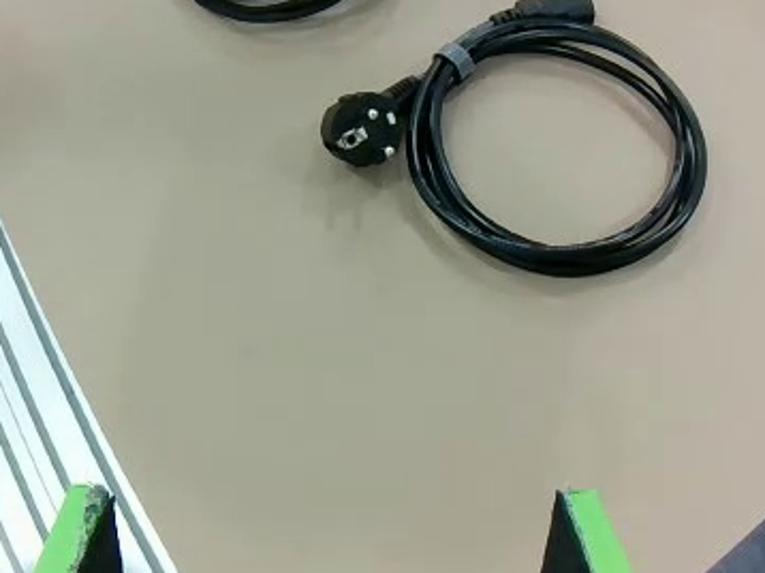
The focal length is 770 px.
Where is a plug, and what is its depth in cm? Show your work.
Location: (364, 122)
Edge pixels: (322, 141), (404, 117)
Size in pixels = √((404 - 322)² + (141 - 117)²) = 85 px
Physical size ≈ 4.3 cm
Depth = focal length · physical size / size in pixels = 770 · 4.3 / 85 = 39.0 cm
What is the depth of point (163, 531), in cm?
33.2
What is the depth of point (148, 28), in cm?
45.5
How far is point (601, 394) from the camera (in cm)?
33.1
